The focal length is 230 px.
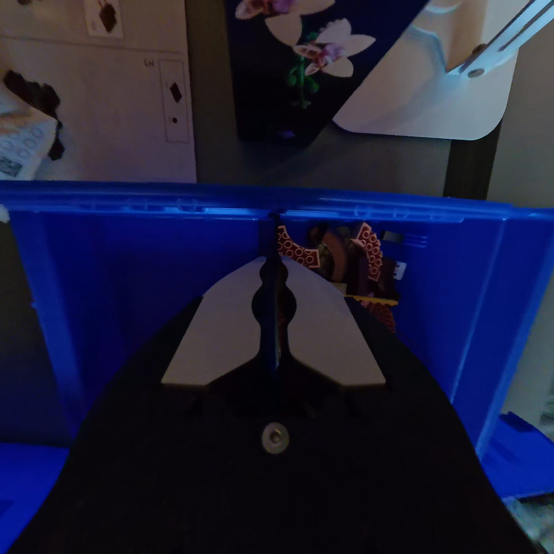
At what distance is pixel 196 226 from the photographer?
0.634 ft

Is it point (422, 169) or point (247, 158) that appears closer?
point (247, 158)

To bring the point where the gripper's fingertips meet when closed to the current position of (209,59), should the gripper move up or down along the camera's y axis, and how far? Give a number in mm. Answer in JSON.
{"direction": "up", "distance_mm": 153}

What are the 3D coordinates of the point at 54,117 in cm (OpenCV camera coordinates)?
(-16.4, -11.7, 17.1)

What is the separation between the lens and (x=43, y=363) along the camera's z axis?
21.2cm

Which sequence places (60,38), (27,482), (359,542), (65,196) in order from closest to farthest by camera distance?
(359,542) < (65,196) < (60,38) < (27,482)

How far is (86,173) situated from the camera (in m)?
0.182

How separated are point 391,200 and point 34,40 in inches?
10.15

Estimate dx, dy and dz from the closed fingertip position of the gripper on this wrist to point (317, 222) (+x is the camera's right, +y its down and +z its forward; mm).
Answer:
(37, -37, 61)

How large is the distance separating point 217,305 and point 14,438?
0.999ft

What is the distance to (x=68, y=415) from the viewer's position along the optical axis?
0.170 metres

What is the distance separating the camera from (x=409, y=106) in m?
0.197

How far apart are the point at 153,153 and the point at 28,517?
0.949 ft

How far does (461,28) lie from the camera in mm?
184

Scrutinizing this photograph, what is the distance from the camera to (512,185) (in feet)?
0.756

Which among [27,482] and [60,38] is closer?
[60,38]

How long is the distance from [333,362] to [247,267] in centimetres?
6.1

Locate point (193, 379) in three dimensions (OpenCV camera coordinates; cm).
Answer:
(-2.3, 2.8, 6.4)

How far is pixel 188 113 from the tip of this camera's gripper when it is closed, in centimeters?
14.0

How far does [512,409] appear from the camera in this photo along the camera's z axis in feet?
0.990

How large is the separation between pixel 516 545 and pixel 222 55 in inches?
10.45

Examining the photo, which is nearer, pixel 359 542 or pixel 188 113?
pixel 359 542

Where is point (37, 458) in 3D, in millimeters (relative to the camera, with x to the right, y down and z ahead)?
(-219, 166, 213)

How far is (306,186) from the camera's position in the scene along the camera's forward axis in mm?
206

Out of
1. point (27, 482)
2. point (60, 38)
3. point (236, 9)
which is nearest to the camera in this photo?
point (236, 9)

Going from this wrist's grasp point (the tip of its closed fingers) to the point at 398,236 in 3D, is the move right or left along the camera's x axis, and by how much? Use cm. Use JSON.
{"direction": "right", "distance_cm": 11.1}

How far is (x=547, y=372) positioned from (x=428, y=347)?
237 mm
